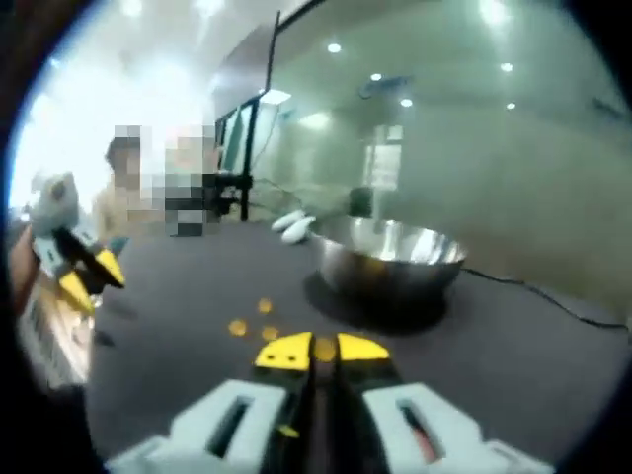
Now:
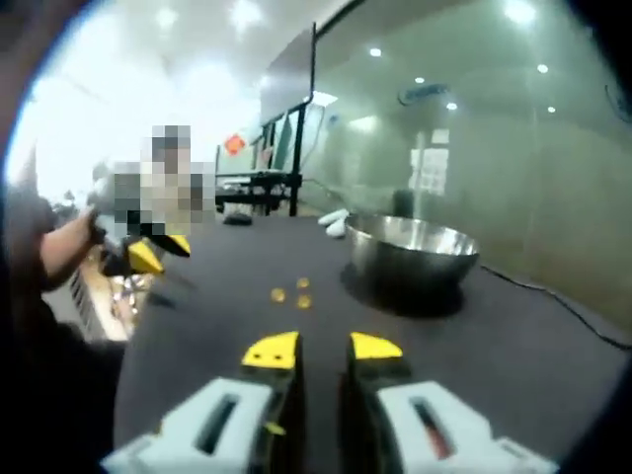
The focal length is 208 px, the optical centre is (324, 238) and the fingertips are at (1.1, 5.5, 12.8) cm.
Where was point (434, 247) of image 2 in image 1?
[409, 251]
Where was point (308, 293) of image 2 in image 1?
[272, 321]
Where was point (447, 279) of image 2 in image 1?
[432, 290]
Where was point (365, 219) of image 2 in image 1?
[330, 224]
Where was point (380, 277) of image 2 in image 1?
[358, 293]
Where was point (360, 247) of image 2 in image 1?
[329, 258]
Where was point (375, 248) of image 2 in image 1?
[348, 259]
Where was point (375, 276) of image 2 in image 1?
[352, 292]
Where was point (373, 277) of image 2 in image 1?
[349, 293]
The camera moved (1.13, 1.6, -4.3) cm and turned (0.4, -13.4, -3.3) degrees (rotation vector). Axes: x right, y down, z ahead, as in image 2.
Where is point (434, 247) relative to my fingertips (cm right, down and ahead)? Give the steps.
Match in image 1: (409, 251)
Lens distortion: too large to triangulate
Estimated depth ≈ 32.3 cm
Right of the camera ≈ 19.1 cm
Down from the camera ≈ 1.5 cm
From the fingertips = (right, down, depth) − fingertips = (19.1, 1.5, 32.3) − (1.1, 5.5, 12.8) = (18.0, -4.0, 19.5) cm
Between the fingers? no
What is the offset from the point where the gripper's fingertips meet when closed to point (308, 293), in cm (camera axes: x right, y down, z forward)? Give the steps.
Match in image 1: (272, 321)
Lens distortion: too large to triangulate
Estimated depth ≈ 26.7 cm
Right of the camera = (x − centre x) × depth / focal length = (308 − 324) × 26.7 / 208 = -2.1 cm
Down from the camera = (y − centre y) × depth / focal length = (293 − 238) × 26.7 / 208 = 7.1 cm
From the fingertips = (right, down, depth) − fingertips = (-2.1, 7.1, 26.7) − (1.1, 5.5, 12.8) = (-3.2, 1.6, 13.9) cm
Between the fingers? no
